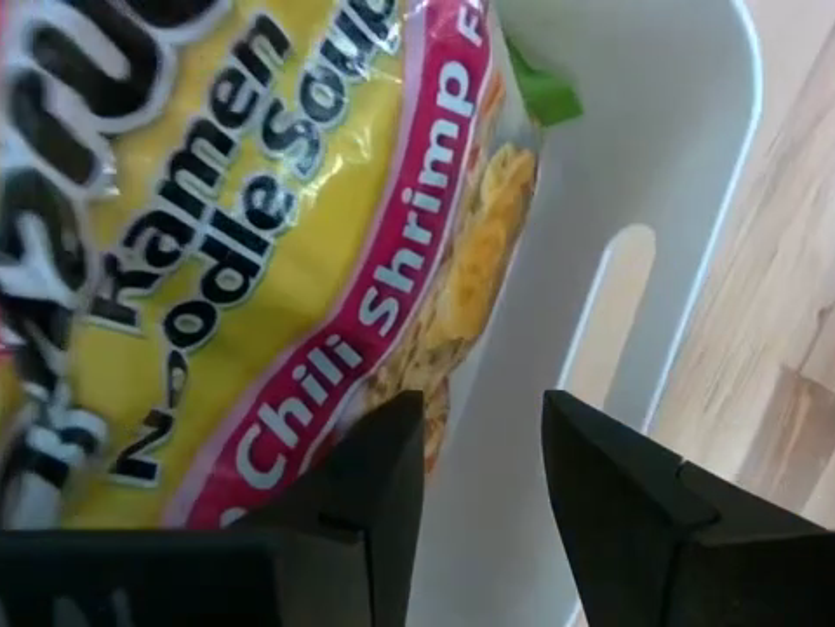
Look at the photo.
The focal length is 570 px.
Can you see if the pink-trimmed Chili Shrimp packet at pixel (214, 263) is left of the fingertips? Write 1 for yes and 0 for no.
1
